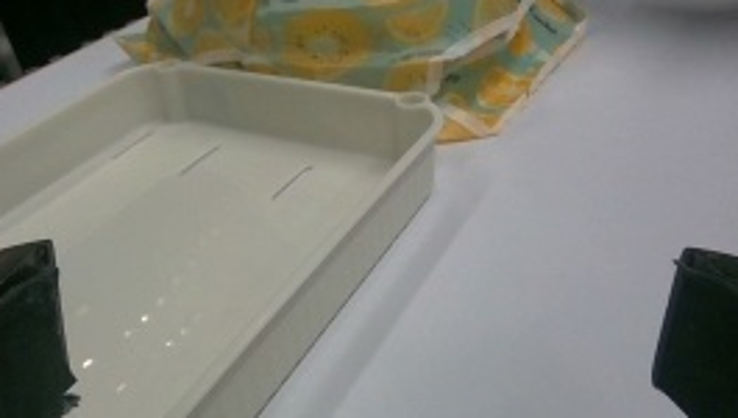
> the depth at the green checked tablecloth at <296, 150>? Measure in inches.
not in this picture
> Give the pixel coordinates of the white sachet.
white sachet not visible
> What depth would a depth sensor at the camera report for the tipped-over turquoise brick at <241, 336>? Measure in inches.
not in this picture
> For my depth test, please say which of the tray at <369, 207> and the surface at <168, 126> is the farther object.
the surface at <168, 126>
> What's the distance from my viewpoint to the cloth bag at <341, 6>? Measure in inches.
approx. 12.5 inches
